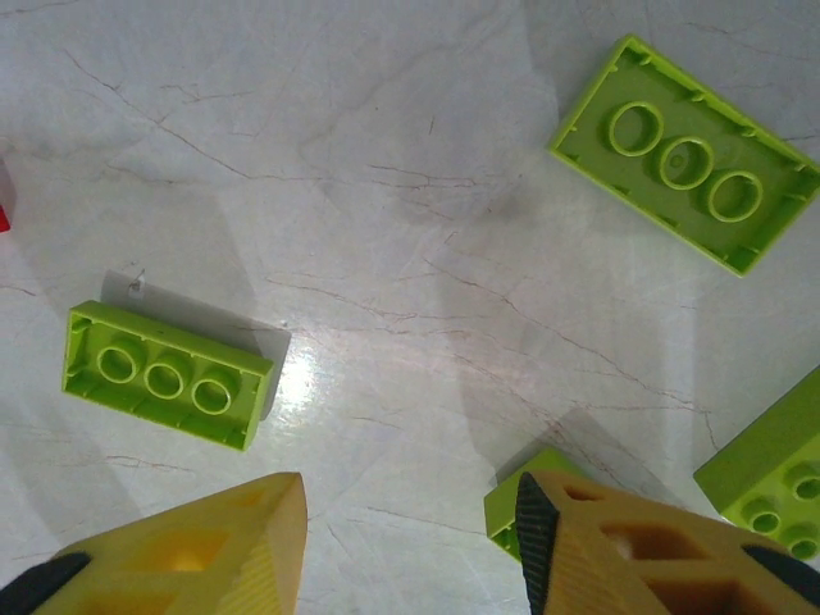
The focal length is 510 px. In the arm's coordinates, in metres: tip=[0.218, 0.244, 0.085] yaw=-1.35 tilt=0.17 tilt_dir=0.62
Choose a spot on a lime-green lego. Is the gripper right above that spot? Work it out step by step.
Lime-green lego: at (647, 133)
Spot straight below the gripper: (425, 348)
Gap right in the image ~ 0.058 m
Gap up in the image ~ 0.066 m
Image right, in the arm's axes = (cos(yaw), sin(yaw)) = (cos(-1.35), sin(-1.35)) = (0.219, -0.976)
Image up, in the arm's axes = (-sin(yaw), cos(yaw)) = (0.976, 0.219)
Move = gap right * image right + gap up * image up = 0.058 * (0.219, -0.976) + 0.066 * (0.976, 0.219) = (0.077, -0.042) m
New position = tip + move = (0.218, 0.244) + (0.077, -0.042) = (0.295, 0.202) m
Distance to move = sqrt(0.077**2 + (-0.042)**2) = 0.088 m
Lined up (within 0.02 m)? 0.088 >= 0.02, so no
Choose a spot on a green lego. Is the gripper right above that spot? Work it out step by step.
Green lego: at (761, 479)
Spot straight below the gripper: (425, 348)
Gap right in the image ~ 0.102 m
Gap up in the image ~ -0.033 m
Image right, in the arm's axes = (cos(yaw), sin(yaw)) = (cos(-1.35), sin(-1.35)) = (0.219, -0.976)
Image up, in the arm's axes = (-sin(yaw), cos(yaw)) = (0.976, 0.219)
Move = gap right * image right + gap up * image up = 0.102 * (0.219, -0.976) + (-0.033) * (0.976, 0.219) = (-0.010, -0.107) m
New position = tip + move = (0.218, 0.244) + (-0.010, -0.107) = (0.208, 0.137) m
Distance to move = sqrt((-0.010)**2 + (-0.107)**2) = 0.107 m
Lined up (within 0.02 m)? 0.107 >= 0.02, so no
